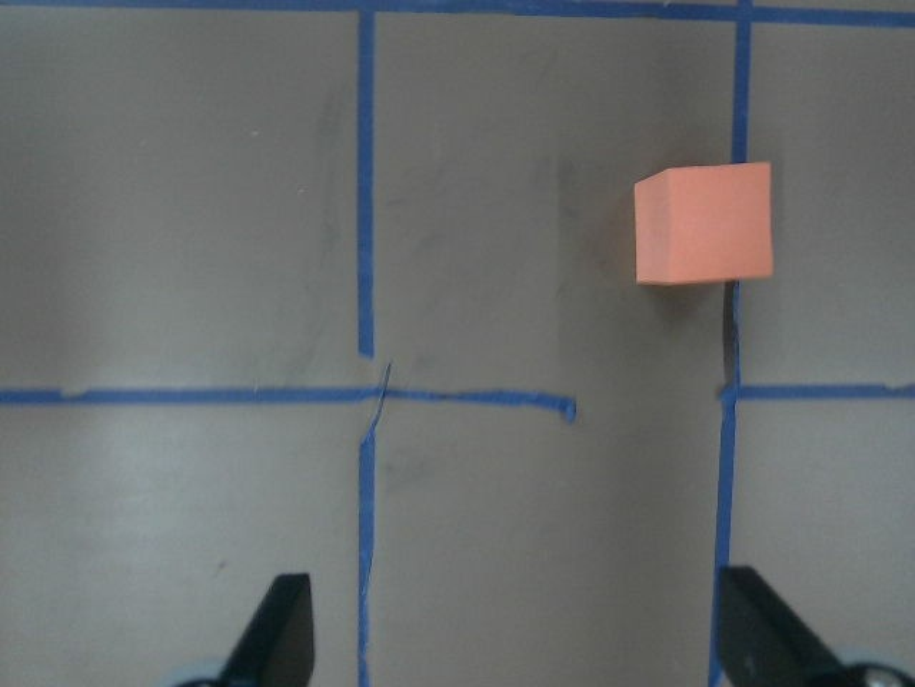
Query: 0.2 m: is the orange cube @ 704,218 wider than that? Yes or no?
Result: no
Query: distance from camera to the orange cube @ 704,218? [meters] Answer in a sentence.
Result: The orange cube @ 704,218 lies at roughly 0.364 m from the camera.
